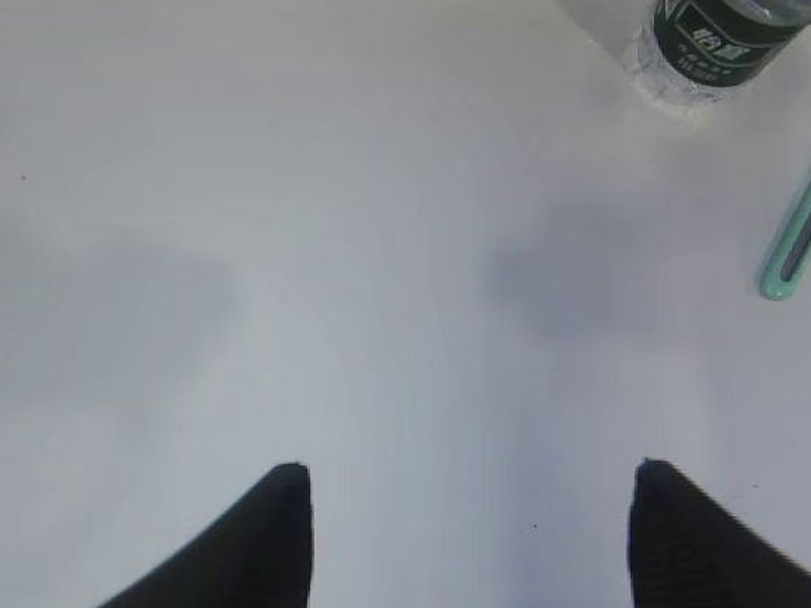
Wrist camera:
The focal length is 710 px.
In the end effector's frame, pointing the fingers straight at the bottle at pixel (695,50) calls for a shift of 10 cm to the right and 7 cm up.
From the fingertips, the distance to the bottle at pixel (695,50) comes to 27 cm.
